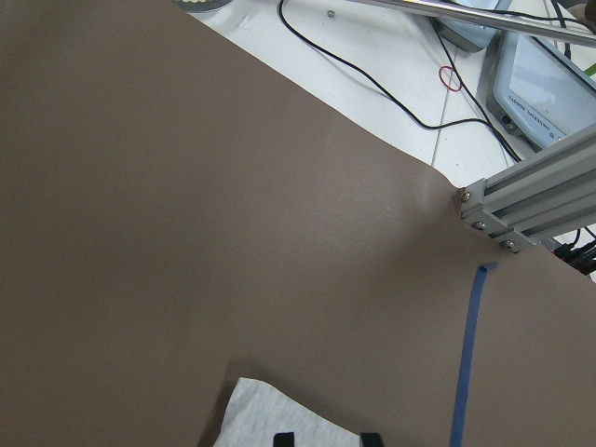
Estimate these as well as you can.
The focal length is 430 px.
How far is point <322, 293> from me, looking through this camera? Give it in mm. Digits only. 280
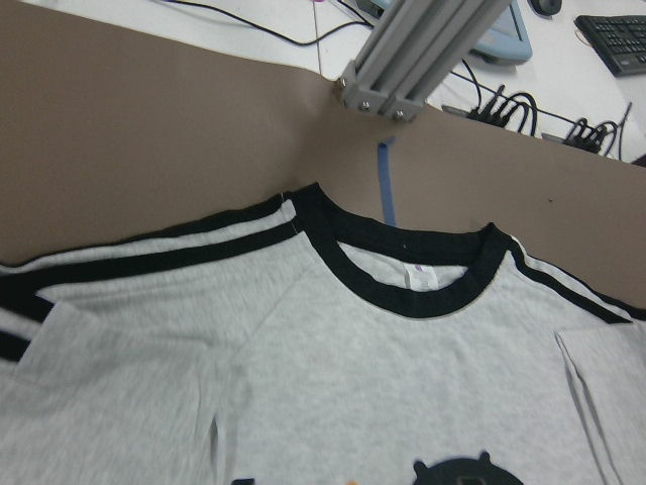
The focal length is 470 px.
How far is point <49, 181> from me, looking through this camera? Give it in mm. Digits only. 283
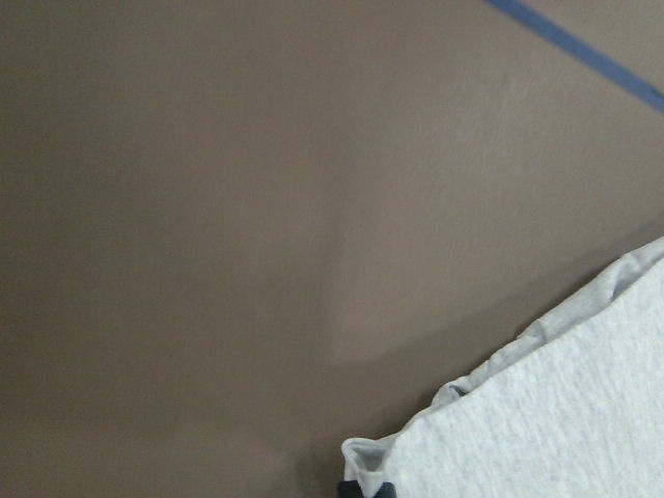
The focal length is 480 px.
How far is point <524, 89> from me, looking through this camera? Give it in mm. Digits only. 198
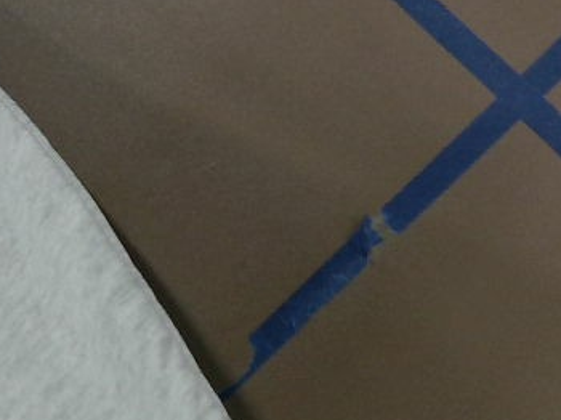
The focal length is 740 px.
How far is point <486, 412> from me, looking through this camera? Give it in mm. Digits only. 237
